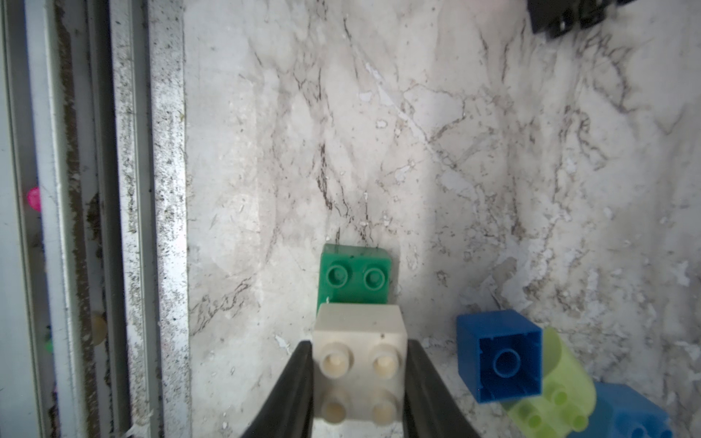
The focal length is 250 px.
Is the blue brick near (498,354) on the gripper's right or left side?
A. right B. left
A. right
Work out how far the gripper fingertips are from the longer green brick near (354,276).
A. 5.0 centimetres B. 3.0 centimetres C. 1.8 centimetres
B. 3.0 centimetres
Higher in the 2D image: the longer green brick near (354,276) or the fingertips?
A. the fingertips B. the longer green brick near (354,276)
B. the longer green brick near (354,276)
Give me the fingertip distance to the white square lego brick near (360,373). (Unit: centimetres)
1.5 centimetres
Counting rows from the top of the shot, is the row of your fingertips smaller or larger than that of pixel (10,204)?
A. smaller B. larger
B. larger
